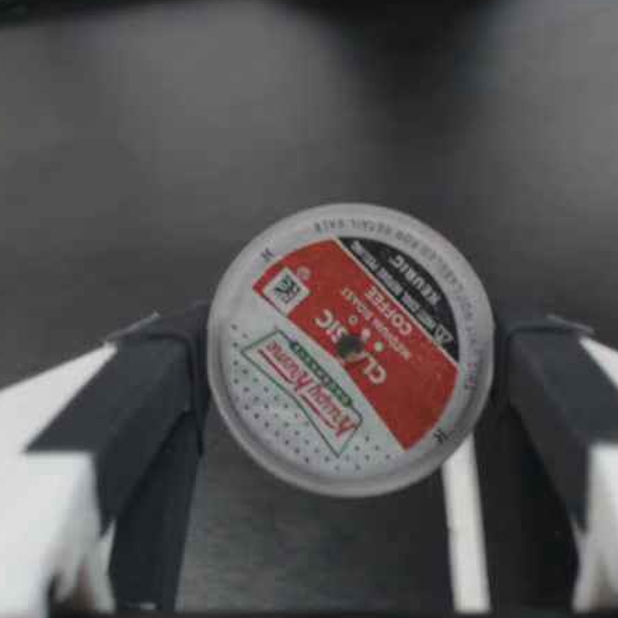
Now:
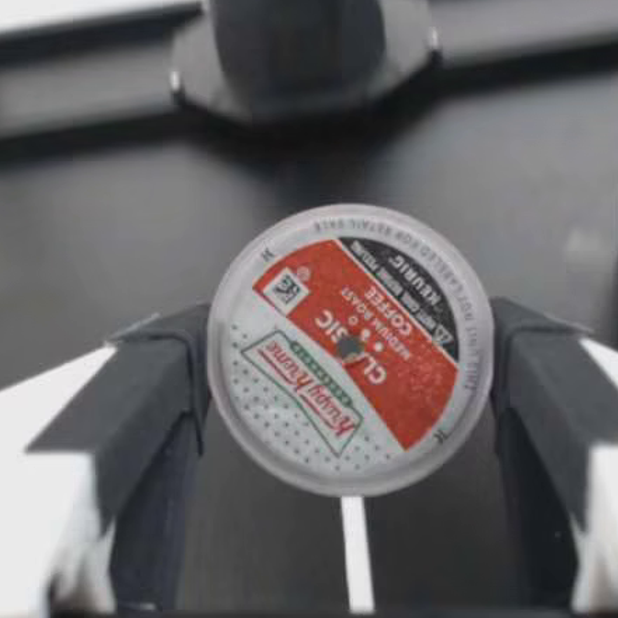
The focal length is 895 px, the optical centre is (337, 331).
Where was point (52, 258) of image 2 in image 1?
[104, 114]
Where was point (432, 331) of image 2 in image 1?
moved
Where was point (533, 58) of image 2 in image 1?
out of view
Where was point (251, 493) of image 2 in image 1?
hidden
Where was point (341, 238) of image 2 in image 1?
moved
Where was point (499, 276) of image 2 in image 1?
out of view
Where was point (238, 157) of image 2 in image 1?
[316, 2]
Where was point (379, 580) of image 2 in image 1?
[485, 499]
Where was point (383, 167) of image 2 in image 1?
[486, 14]
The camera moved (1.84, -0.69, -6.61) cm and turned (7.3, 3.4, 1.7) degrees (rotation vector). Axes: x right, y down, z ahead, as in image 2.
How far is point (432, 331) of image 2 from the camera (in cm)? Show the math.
Match in image 1: it moved, so can't triangulate
Estimated depth ≈ 11.7 cm
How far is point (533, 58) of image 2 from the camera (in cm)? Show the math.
Match in image 1: out of view, so can't triangulate
Estimated depth ≈ 64.8 cm
